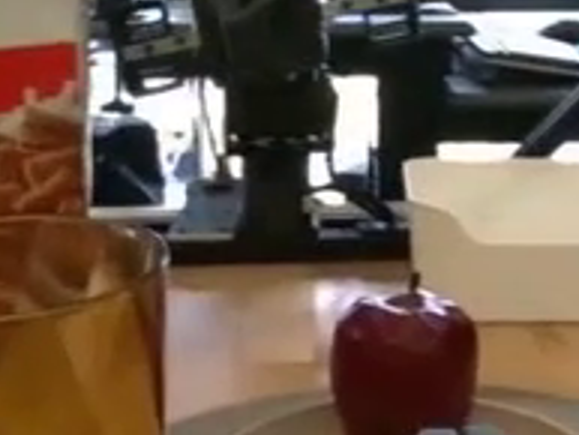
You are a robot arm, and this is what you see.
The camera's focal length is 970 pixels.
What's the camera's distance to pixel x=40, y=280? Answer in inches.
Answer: 12.5 in
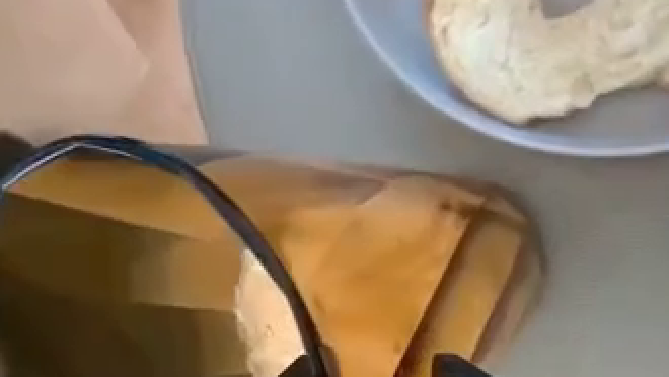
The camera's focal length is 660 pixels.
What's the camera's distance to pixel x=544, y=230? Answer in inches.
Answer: 9.0 in
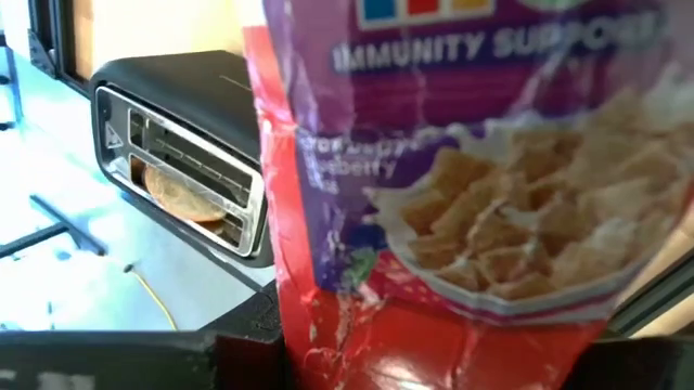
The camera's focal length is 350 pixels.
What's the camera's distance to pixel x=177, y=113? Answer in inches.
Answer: 11.7 in
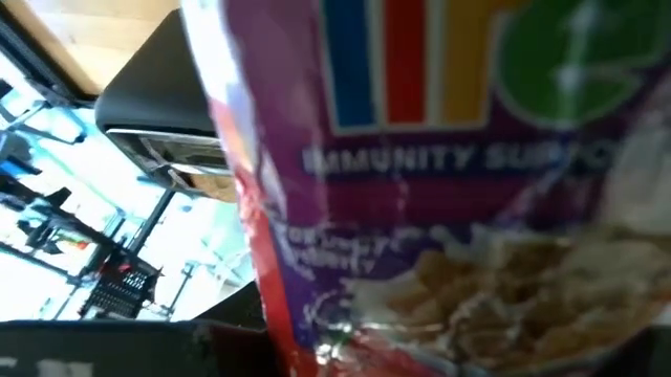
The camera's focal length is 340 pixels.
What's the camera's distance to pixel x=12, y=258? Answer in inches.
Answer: 112.0 in
